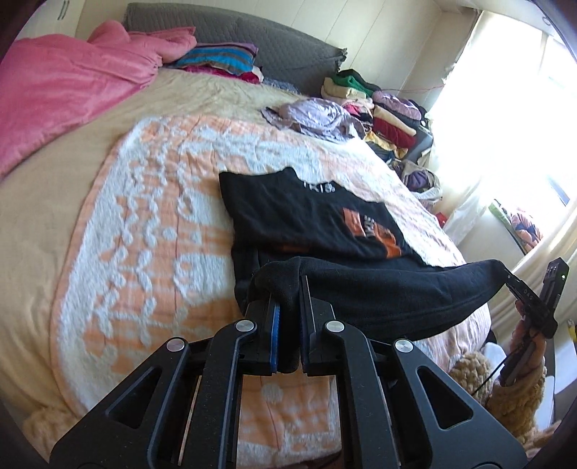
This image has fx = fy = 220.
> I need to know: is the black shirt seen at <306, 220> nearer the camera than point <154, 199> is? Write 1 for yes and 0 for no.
0
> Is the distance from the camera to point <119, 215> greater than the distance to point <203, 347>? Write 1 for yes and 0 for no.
1
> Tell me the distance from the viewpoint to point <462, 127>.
about 138.7cm
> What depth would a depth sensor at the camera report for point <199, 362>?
about 6.0cm
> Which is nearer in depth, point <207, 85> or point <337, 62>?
point <207, 85>
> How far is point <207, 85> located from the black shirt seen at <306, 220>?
about 107.7cm
